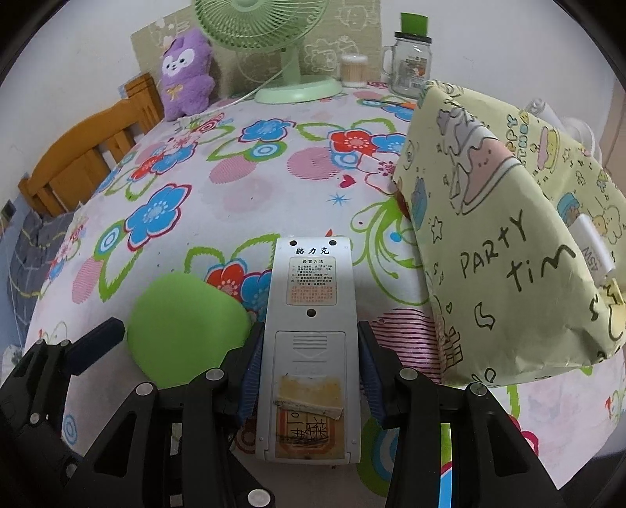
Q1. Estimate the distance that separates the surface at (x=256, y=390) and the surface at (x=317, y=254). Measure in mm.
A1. 78

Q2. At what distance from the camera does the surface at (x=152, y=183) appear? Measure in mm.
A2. 243

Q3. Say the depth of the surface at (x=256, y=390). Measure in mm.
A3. 87

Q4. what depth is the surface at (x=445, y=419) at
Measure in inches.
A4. 2.4

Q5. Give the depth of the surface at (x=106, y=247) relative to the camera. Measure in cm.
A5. 18.9

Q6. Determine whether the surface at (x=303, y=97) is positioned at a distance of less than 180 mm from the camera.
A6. No.

